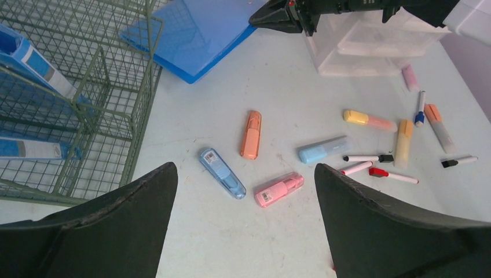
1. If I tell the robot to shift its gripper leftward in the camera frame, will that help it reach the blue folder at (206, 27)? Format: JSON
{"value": "yes"}
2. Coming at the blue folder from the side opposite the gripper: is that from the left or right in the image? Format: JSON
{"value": "left"}
